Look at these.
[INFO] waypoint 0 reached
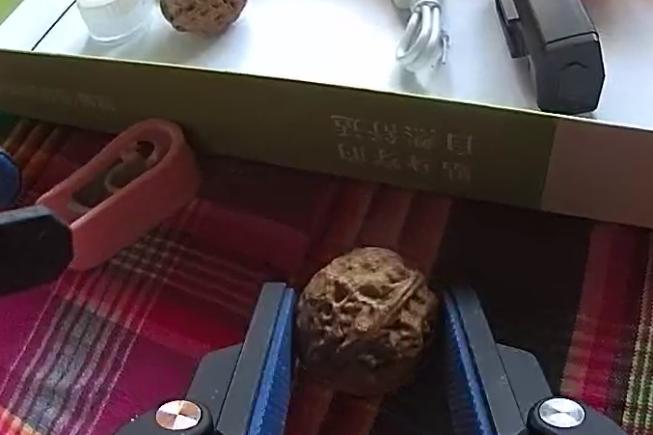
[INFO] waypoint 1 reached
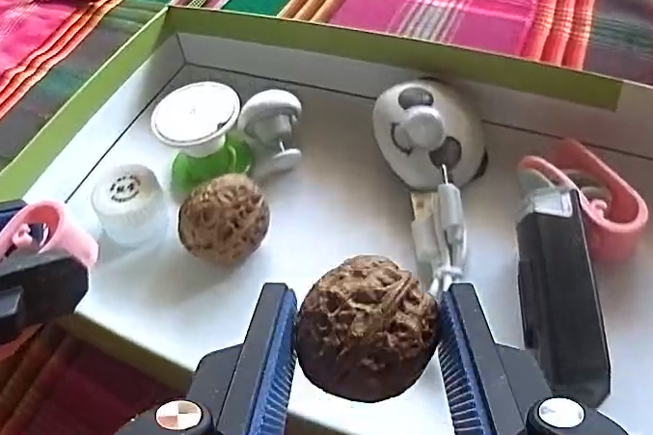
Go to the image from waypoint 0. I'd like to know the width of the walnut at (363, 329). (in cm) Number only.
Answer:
2.7
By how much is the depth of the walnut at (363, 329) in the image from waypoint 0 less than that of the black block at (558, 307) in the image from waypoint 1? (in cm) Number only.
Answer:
4.5
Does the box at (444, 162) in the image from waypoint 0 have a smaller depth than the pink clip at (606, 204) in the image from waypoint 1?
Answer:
yes
